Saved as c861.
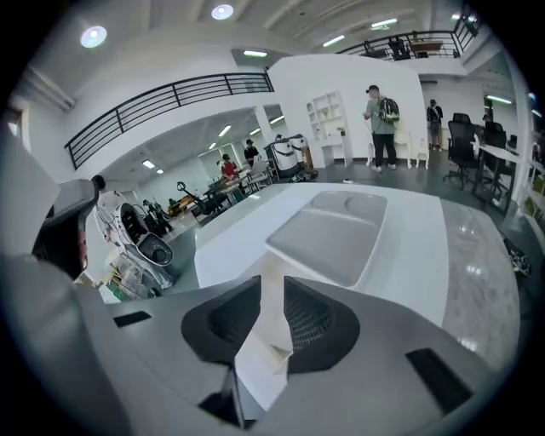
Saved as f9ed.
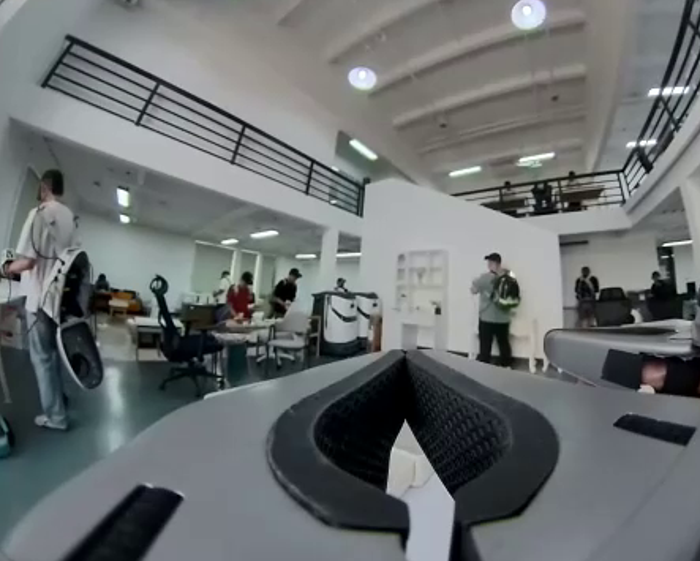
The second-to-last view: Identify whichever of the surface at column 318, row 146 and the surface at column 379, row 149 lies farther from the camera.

The surface at column 318, row 146.

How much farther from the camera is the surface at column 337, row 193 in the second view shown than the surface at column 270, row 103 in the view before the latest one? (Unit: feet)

6.0 ft.

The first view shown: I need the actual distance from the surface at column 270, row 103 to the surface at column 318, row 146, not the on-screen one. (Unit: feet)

6.9 ft.

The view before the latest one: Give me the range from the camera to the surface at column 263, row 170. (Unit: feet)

9.1 ft.

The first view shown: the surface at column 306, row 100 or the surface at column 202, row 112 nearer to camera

The surface at column 202, row 112.

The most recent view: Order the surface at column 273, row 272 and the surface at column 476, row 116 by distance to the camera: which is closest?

The surface at column 476, row 116.

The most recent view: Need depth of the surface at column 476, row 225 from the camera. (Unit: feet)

11.6 ft.

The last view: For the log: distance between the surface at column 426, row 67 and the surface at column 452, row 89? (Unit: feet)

3.5 ft.

